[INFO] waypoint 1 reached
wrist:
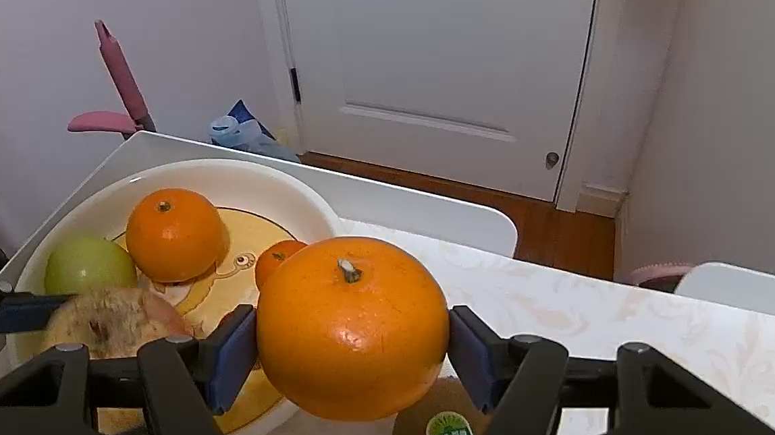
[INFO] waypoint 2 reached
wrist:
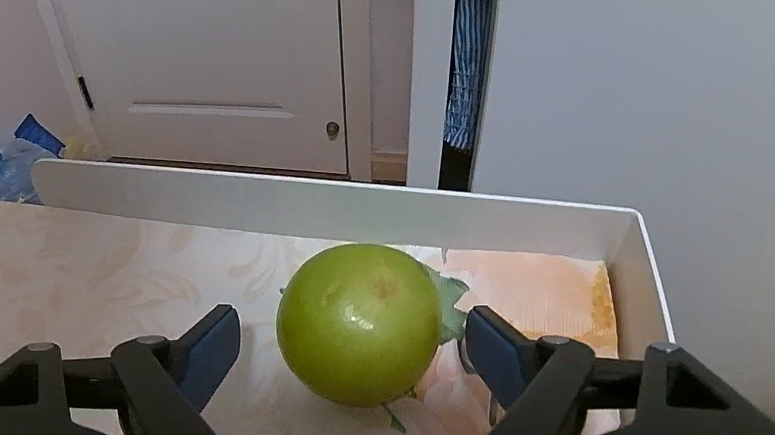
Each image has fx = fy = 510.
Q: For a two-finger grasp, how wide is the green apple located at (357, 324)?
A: 5.1 centimeters
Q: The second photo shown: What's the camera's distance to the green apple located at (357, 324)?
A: 14.0 centimeters
